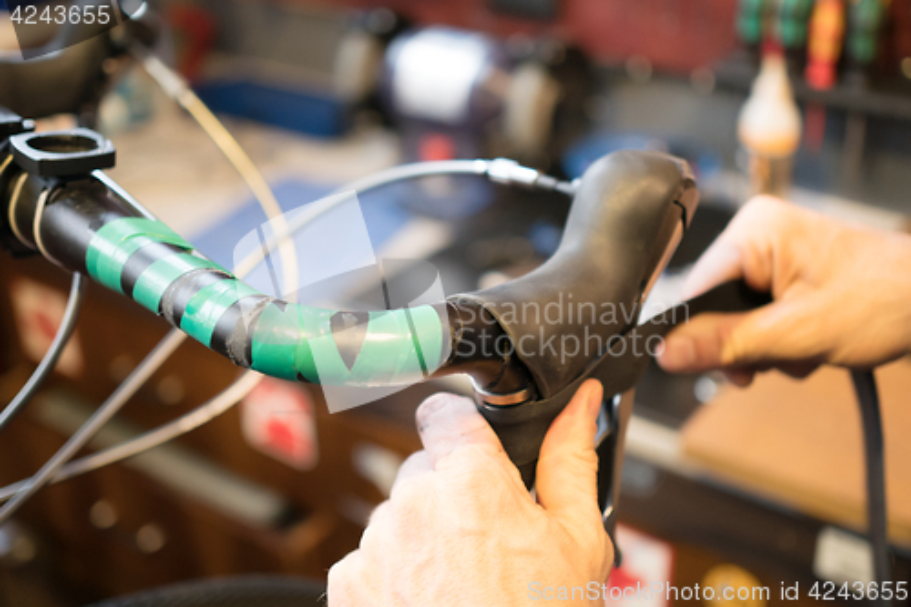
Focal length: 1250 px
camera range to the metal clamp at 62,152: 55.2 centimeters
